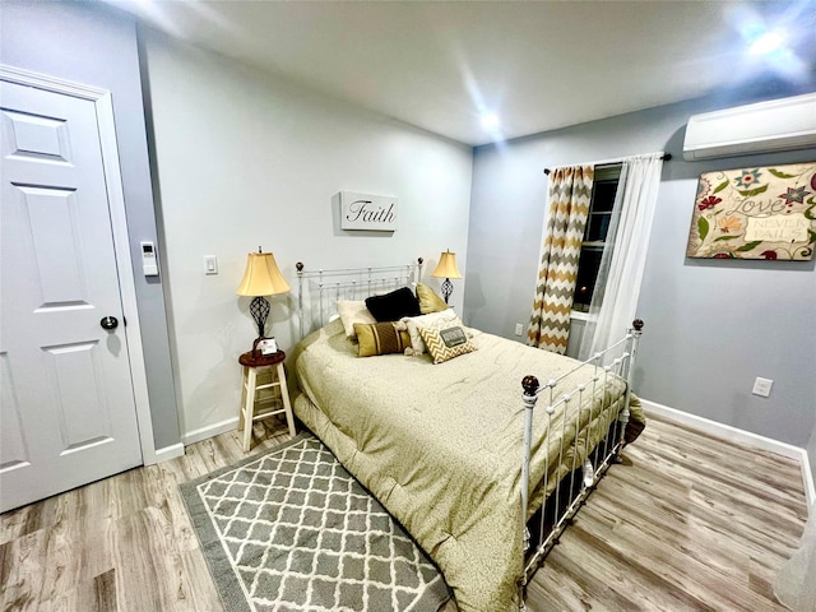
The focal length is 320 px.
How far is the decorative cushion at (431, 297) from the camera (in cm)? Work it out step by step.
Opposite edges: (419, 304), (447, 305)
True size: about 26.1 cm
Size in the image = sqrt((447 - 419)^2 + (305 - 304)^2) = 28 px
Depth = focal length * true size / size in the image = 320 * 26.1 / 28 = 298.3 cm
